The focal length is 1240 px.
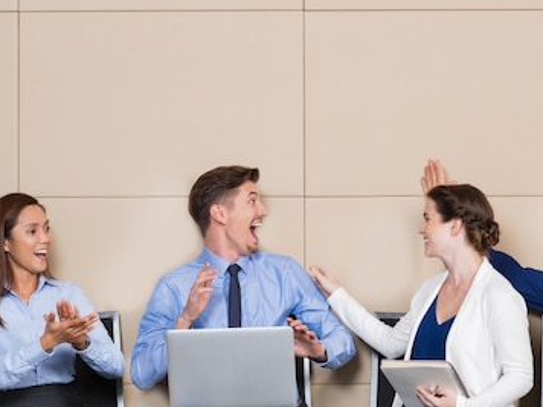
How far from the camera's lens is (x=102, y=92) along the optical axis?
508 centimetres

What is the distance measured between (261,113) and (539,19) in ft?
3.95

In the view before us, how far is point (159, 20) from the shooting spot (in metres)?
5.09

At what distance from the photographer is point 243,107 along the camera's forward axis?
16.7ft

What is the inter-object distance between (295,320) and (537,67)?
4.86ft

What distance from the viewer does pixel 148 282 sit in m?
5.09

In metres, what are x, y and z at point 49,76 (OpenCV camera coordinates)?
(-0.91, -0.52, 5.08)

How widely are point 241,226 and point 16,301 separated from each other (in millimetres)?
916

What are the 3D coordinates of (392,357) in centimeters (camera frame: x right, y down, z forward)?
(46, 59, 477)

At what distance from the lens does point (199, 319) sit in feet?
15.8

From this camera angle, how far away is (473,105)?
5.09 meters

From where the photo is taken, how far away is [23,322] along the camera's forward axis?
467 cm

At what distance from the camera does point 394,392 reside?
4825 millimetres

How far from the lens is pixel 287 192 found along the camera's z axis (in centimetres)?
509

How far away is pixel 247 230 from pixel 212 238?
0.16 metres

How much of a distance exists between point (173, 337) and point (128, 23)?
1458mm

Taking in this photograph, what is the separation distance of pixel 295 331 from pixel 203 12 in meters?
1.38

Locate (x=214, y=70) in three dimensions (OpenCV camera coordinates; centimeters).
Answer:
(-24, -55, 509)
